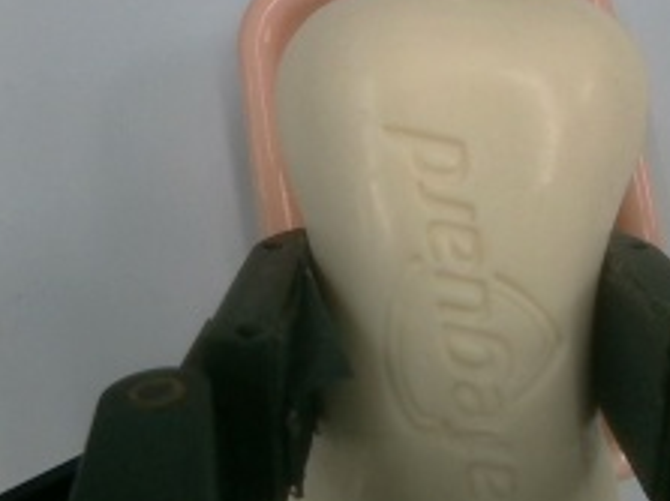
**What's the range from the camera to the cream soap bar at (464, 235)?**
0.081 m

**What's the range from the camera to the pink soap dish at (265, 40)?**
0.143 m

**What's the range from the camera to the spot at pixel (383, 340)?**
0.083 m

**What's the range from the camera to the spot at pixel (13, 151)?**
0.174 m

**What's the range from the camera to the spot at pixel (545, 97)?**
0.079 m

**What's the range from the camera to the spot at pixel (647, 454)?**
0.075 m

